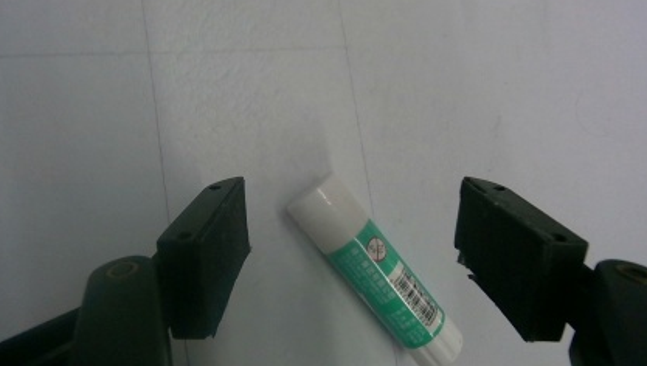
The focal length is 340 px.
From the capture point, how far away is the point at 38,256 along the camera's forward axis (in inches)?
5.22

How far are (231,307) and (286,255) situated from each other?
33mm

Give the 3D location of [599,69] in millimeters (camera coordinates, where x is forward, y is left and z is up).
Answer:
(218, -180, 74)

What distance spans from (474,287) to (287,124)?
0.133 m

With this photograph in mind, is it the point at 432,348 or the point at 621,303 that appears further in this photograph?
the point at 432,348

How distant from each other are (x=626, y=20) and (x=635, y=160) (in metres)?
0.094

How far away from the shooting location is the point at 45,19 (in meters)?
0.138

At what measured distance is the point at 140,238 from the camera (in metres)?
0.144

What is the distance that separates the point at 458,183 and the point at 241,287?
12.6 centimetres

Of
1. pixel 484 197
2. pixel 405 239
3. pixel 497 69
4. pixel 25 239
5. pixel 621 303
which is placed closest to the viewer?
pixel 621 303

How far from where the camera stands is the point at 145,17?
149 millimetres

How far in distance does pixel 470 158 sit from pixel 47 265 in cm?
20.6

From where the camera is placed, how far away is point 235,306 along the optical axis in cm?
15.2

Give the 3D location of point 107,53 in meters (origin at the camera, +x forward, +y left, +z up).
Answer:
(0.144, 0.093, 0.056)

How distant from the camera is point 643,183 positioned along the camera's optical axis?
0.223m

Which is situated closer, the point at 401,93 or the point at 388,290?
the point at 388,290

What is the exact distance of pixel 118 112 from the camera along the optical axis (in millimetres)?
144

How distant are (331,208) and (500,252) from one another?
7.3 centimetres

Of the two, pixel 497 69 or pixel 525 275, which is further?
pixel 497 69

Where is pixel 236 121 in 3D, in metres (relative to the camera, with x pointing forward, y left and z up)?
(0.157, 0.040, 0.029)

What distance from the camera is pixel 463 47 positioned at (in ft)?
0.629

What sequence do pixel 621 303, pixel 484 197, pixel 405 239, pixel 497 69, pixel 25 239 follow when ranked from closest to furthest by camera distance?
pixel 621 303 → pixel 484 197 → pixel 25 239 → pixel 405 239 → pixel 497 69

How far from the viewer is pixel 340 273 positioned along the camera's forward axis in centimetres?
16.6
